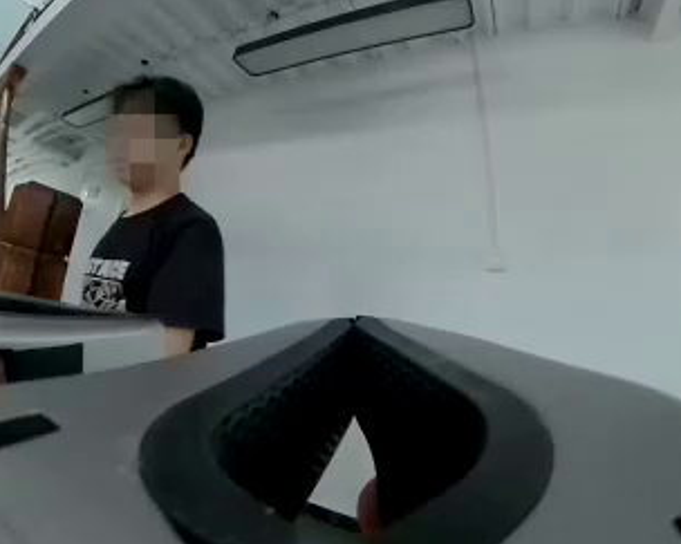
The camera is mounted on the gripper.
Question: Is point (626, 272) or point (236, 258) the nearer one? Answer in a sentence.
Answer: Depth-wise, of point (626, 272) and point (236, 258), the nearer is point (626, 272).

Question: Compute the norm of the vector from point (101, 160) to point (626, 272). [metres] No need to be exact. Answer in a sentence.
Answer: Going straight from point (101, 160) to point (626, 272) covers 4.4 m.

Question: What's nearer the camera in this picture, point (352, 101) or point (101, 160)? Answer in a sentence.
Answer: Between point (352, 101) and point (101, 160), the lens is nearest to point (352, 101).

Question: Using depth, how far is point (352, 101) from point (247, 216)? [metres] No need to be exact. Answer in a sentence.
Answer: The vector from point (352, 101) to point (247, 216) has a length of 1.0 m.

